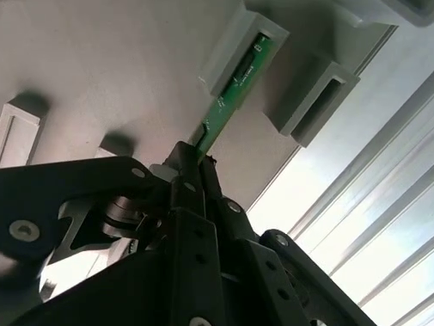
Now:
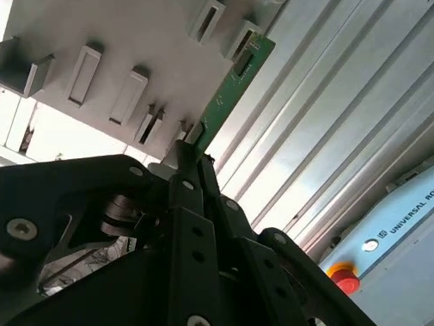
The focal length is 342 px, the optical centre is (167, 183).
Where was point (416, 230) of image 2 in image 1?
out of view
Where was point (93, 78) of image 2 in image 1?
[31, 155]
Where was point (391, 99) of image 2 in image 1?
out of view
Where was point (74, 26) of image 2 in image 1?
out of view
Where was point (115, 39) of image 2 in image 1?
[67, 88]
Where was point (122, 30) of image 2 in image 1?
[79, 73]
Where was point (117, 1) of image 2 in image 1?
[66, 18]
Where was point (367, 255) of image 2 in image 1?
out of view
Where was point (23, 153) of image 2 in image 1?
out of view
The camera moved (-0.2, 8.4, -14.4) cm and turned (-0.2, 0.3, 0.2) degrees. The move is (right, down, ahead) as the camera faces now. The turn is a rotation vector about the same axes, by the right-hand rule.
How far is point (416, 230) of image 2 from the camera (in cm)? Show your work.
Same point in image 1: out of view, so can't triangulate
Estimated depth ≈ 37.2 cm
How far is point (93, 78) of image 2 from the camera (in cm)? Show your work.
Same point in image 1: (31, 155)
Lens distortion: small
Corrected for the turn = (31, 155) rotated by (0.2, -0.3, -0.2) degrees = (29, 154)
Disparity in y = 154 - 78 = 76 px
Pixels from centre = 154 - 183 = -29 px
Depth = (focal length × move down - pixels from centre × move ahead) / disparity = (342 × 8.4 - (-29) × (-14.4)) / 76 = (2872.8 - 417.6) / 76 = 2455.2 / 76 = 32.3 cm
